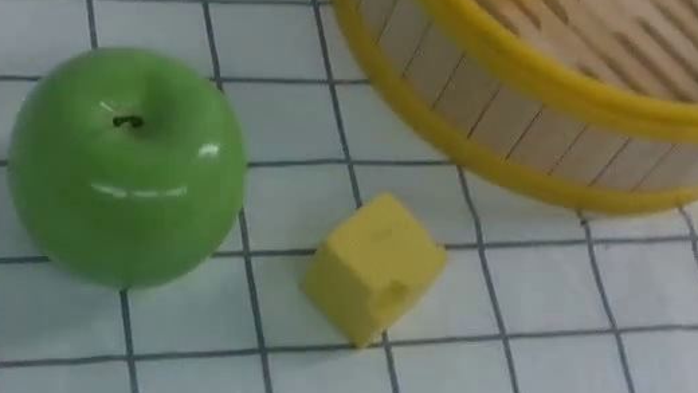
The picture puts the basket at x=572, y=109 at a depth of 455 millimeters.
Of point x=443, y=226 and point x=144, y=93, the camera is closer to point x=144, y=93.
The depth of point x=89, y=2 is 504 millimeters.
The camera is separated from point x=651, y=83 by 532 millimeters.
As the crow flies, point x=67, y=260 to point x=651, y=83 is 268 millimeters.
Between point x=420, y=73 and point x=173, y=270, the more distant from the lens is point x=420, y=73.
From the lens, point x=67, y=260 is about 395 millimeters away.
